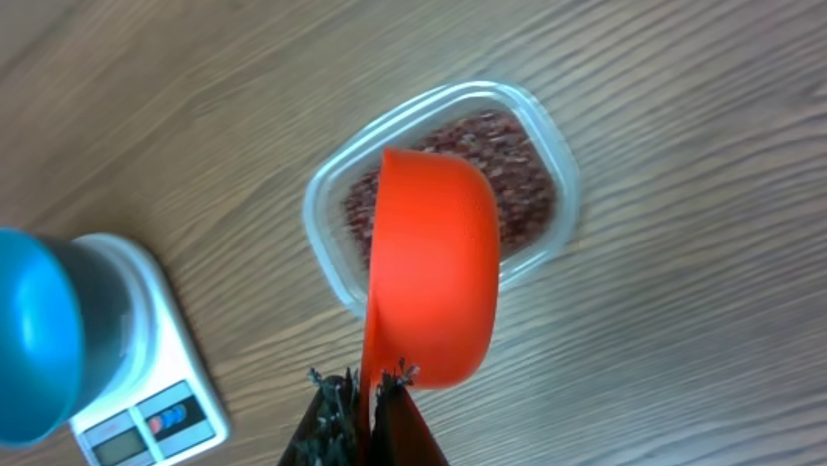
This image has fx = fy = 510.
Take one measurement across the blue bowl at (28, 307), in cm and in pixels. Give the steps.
True size: about 16.5 cm
Edges: (12, 446), (37, 237)
Size in pixels = sqrt((37 - 12)^2 + (446 - 237)^2) = 210 px
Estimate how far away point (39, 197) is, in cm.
51.2
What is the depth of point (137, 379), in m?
0.439
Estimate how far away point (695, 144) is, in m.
0.317
